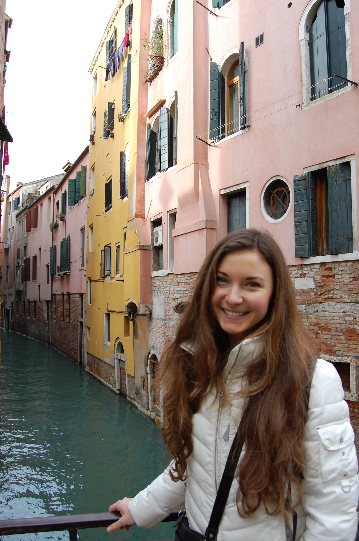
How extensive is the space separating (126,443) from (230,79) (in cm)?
767

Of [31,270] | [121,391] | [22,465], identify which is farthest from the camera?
[31,270]

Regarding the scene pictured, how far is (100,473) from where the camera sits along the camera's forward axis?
22.9ft

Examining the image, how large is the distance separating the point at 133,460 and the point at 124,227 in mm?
6477

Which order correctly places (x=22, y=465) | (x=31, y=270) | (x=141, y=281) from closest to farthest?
(x=22, y=465), (x=141, y=281), (x=31, y=270)

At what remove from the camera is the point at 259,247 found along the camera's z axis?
122 cm

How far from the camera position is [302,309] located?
522cm

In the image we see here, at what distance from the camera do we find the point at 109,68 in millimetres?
13383

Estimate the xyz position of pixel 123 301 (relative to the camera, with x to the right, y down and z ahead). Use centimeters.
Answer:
(-166, 91, 1123)

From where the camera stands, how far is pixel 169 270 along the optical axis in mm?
8672

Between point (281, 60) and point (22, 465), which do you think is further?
point (22, 465)

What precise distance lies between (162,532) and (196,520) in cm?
521

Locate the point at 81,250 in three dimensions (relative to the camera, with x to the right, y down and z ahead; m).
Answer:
(-4.40, -0.91, 16.86)

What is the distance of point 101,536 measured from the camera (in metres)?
5.32

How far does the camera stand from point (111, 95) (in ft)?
43.8

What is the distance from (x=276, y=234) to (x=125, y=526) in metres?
4.79

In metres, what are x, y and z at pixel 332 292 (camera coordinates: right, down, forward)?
(1.97, 0.28, 4.84)

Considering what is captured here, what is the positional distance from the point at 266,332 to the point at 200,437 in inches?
16.0

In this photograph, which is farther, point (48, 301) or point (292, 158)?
point (48, 301)

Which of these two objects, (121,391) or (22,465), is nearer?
(22,465)

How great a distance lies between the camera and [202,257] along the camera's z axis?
23.6 ft

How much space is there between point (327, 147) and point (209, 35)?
4.05 meters

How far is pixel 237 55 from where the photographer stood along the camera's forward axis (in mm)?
6750
